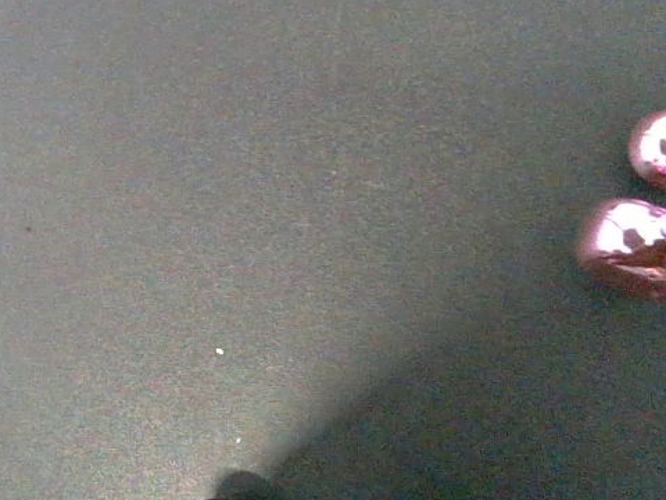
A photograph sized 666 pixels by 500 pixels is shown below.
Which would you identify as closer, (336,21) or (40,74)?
(336,21)

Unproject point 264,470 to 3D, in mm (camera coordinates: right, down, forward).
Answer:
(-14, 44, 119)

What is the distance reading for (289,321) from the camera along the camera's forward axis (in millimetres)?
119

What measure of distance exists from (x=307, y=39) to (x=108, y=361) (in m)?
0.08

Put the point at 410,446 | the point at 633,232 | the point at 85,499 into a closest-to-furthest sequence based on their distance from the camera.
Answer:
the point at 633,232 < the point at 410,446 < the point at 85,499

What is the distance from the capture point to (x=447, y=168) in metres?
0.11

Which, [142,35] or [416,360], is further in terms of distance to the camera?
[142,35]

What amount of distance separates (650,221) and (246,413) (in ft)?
0.26

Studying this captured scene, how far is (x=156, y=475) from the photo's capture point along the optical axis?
0.13 metres

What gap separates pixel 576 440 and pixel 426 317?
0.03 m

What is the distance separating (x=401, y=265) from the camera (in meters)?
0.11

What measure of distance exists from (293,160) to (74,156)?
5.8 centimetres

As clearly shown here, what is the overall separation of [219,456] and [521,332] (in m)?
0.06

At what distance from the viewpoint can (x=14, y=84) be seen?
0.480 feet

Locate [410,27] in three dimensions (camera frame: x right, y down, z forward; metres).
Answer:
(0.014, -0.042, 0.114)

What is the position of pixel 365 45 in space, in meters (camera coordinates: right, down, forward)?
(0.006, -0.039, 0.116)

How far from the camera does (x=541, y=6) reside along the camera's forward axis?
10.7 centimetres

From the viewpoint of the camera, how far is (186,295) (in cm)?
12.7

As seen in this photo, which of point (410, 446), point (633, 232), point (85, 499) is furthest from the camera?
point (85, 499)

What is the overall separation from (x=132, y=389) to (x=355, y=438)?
5.2 cm

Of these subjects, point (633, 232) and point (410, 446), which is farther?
point (410, 446)

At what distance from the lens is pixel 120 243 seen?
133 millimetres

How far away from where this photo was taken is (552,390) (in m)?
0.10
